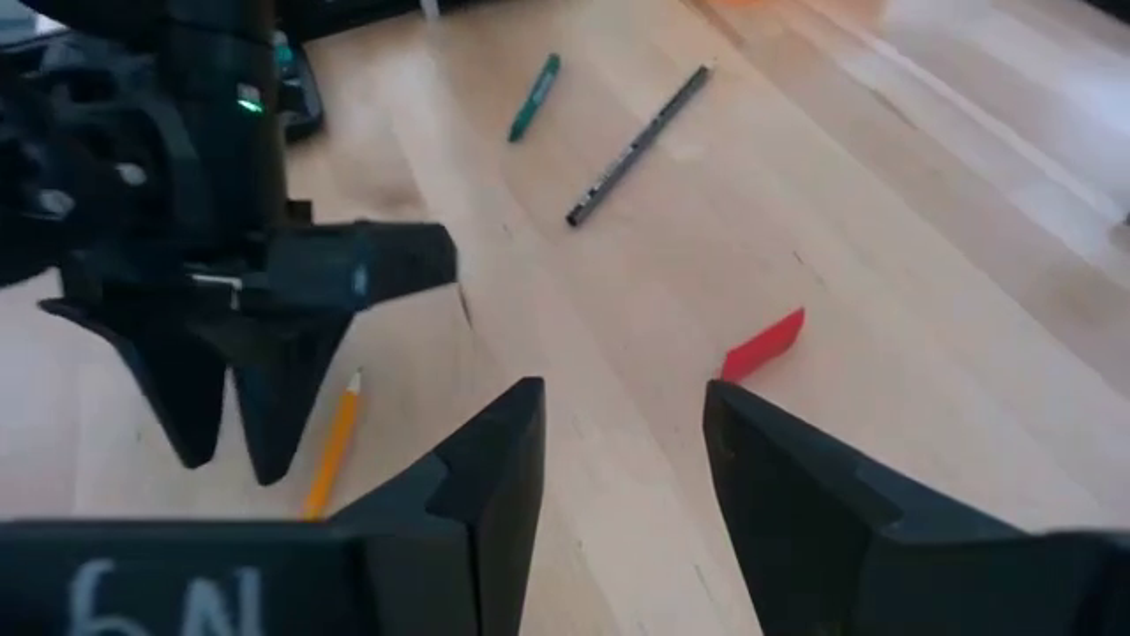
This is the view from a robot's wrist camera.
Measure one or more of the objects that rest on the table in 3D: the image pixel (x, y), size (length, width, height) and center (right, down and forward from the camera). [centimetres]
- red plastic piece: [744, 359]; [4.7, 0.9, 1.9]; [8.7, 1.5, 25.3] cm

